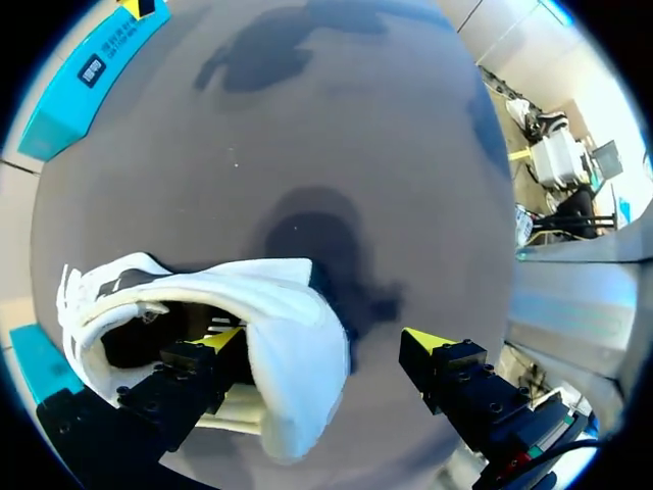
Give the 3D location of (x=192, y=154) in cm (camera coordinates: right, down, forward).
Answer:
(-12.3, -8.8, 15.8)

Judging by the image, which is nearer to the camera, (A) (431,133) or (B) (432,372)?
(B) (432,372)

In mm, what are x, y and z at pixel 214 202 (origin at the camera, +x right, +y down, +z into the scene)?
(-91, -39, 160)

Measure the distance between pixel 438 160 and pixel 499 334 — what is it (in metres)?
0.21

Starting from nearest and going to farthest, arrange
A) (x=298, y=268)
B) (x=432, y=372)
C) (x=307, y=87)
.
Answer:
(x=432, y=372)
(x=298, y=268)
(x=307, y=87)

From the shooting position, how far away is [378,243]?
0.17 m

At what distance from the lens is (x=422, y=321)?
17.1cm

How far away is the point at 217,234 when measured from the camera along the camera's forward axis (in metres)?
0.16

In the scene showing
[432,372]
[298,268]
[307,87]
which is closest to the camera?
[432,372]

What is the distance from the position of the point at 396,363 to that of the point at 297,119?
0.24 meters

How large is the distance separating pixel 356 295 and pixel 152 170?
0.23 meters

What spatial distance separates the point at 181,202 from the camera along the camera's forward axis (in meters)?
0.16

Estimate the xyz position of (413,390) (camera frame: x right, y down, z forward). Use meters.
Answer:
(0.088, 0.140, 0.168)

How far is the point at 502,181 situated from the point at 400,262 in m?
0.18

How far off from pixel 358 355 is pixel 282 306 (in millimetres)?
117

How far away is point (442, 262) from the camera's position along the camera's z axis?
0.17 meters

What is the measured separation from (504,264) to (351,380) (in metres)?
0.20

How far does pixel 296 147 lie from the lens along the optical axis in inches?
6.57

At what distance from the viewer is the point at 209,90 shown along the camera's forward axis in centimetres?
16.1

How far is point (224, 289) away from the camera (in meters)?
0.08

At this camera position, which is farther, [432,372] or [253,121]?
[253,121]

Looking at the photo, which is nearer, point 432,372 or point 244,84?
point 432,372

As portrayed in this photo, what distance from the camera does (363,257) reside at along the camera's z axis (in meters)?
0.17
